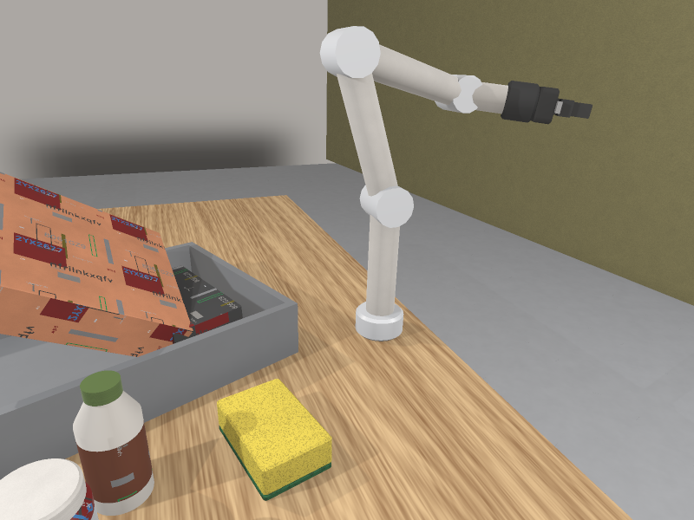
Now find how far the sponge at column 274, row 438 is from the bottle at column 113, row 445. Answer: ~138 millimeters
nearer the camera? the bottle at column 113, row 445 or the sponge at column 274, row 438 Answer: The bottle
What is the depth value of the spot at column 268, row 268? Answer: ~911 millimeters
